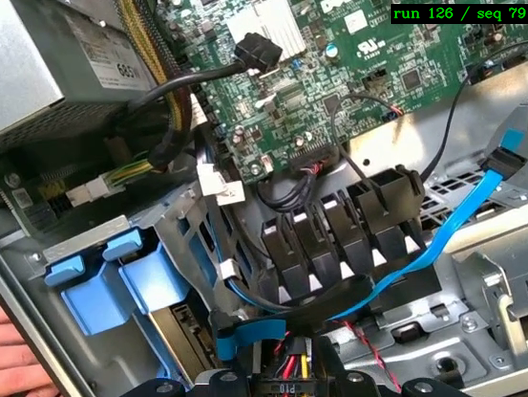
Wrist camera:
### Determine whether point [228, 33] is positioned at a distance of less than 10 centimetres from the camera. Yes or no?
No.

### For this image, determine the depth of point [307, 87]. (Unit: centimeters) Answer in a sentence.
The camera is 28.1 centimetres from point [307, 87].

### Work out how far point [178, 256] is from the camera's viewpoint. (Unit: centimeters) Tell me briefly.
Estimated at 17.5 centimetres.

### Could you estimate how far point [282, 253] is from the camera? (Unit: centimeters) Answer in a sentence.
The camera is 23.2 centimetres from point [282, 253].

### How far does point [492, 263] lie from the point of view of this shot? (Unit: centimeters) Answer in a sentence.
I'd say 16.7 centimetres.

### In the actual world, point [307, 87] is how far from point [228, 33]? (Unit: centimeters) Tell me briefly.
Somewhere around 6.9 centimetres.

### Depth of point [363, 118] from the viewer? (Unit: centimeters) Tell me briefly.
Close to 28.6 centimetres.

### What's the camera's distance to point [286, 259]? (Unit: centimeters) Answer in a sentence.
The camera is 23.3 centimetres from point [286, 259].

